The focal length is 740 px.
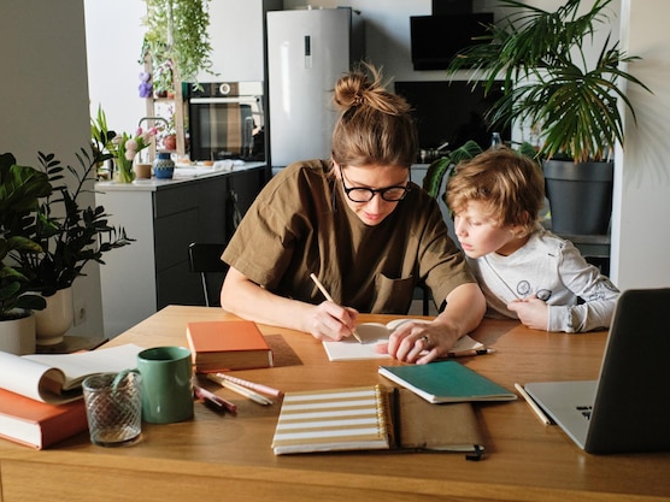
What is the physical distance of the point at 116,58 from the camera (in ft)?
19.4

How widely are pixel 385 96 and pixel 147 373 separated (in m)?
0.90

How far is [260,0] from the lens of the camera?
5613 mm

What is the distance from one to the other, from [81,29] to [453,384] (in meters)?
2.20

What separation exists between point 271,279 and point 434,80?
4381 mm

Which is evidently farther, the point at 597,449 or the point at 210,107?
the point at 210,107

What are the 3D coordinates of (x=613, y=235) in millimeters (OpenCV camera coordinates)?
(1147, -64, 3068)

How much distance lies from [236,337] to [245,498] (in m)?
0.48

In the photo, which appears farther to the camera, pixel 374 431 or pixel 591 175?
pixel 591 175

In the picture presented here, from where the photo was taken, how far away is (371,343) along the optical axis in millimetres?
1500

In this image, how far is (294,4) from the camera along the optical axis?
19.8ft

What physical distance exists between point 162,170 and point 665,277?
267cm

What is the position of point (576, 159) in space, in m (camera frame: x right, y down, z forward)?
(0.99, -0.37, 3.05)

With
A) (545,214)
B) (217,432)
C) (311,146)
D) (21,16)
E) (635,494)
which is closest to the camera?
(635,494)

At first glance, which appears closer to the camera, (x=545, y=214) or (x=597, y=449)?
(x=597, y=449)

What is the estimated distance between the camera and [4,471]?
104 cm

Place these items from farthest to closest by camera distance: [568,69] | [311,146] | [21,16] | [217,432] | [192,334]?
1. [311,146]
2. [568,69]
3. [21,16]
4. [192,334]
5. [217,432]

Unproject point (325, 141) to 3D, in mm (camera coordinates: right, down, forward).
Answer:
(-69, -831, 5613)

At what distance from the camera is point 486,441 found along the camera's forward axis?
1.05m

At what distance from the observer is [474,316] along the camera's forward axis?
1624 millimetres

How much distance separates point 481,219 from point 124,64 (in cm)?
476

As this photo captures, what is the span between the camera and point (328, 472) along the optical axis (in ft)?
3.13

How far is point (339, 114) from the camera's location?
1767mm
